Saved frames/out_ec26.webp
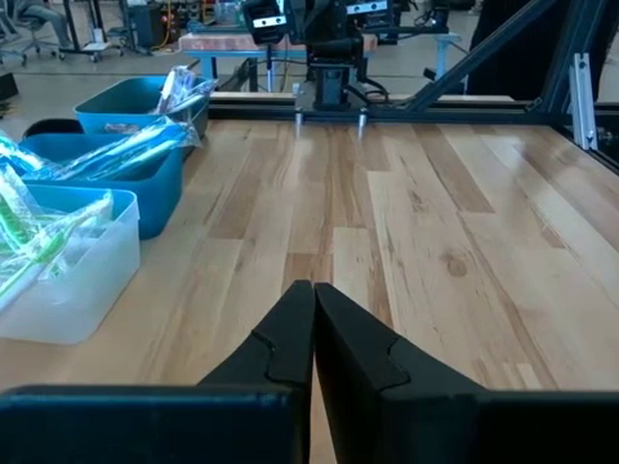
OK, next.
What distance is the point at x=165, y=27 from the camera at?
467.5 centimetres.
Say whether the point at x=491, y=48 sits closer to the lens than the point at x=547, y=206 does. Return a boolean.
False
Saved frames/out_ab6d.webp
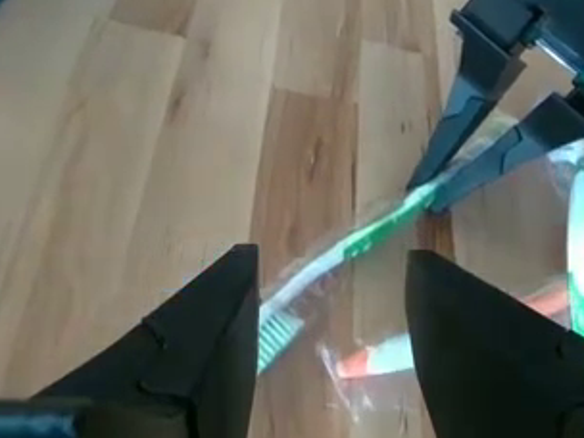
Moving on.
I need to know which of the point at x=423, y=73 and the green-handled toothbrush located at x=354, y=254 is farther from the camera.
The point at x=423, y=73.
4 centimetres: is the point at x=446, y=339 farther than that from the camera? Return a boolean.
True
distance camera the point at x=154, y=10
31.0 centimetres.
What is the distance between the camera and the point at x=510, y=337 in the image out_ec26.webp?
31.2 centimetres.
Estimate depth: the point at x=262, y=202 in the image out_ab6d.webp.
26.4 centimetres.
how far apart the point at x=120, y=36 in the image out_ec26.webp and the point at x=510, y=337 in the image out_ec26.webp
541.5 centimetres.
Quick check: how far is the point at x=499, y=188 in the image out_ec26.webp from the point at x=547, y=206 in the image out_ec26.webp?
5.7 centimetres.
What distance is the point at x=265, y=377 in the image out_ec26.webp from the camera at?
6.0 centimetres.
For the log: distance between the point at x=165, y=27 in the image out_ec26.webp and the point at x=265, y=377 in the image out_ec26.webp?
544.2 centimetres.
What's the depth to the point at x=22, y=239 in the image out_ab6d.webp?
22.9 centimetres.
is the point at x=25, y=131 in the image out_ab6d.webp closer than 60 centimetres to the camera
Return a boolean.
True
